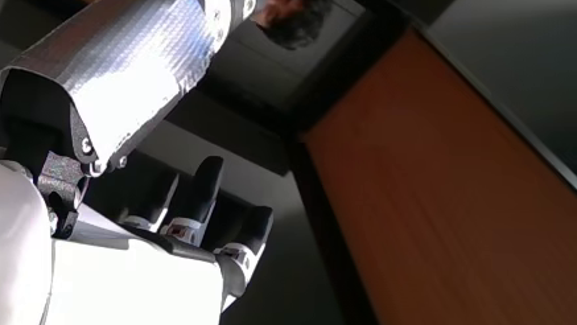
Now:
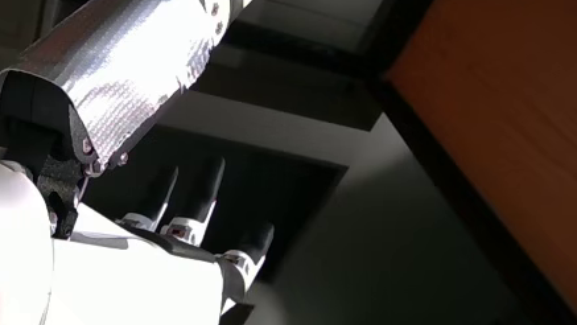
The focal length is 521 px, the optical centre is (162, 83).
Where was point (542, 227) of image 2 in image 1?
[400, 312]
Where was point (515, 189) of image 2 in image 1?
[387, 271]
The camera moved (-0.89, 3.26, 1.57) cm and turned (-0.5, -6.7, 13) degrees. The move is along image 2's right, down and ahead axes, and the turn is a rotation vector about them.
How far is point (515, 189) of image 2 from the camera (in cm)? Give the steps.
Same point in image 1: (387, 271)
Lens distortion: small
Corrected for the turn = (387, 271) rotated by (0.5, 6.7, -13) degrees = (502, 212)
Disparity in y = 212 − 189 = 23 px
Pixels from centre = 212 − 83 = 129 px
Depth = (focal length × move down − pixels from centre × move ahead) ÷ disparity = (521 × 3.26 − 129 × 1.57) ÷ 23 = (1698.46 − 202.53) ÷ 23 = 1495.93 ÷ 23 = 65.0 cm
